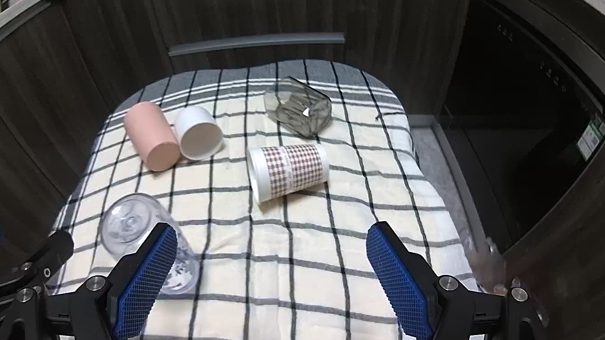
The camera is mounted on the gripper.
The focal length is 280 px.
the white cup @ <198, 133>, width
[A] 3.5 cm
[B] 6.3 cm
[B] 6.3 cm
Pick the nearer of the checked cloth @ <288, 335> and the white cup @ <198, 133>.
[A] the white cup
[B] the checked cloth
[B] the checked cloth
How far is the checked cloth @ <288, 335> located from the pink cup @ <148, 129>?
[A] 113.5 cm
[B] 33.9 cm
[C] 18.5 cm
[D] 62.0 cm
[B] 33.9 cm
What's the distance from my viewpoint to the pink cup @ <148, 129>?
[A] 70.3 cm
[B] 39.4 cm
[B] 39.4 cm
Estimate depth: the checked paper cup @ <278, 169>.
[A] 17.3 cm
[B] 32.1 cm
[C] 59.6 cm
[B] 32.1 cm
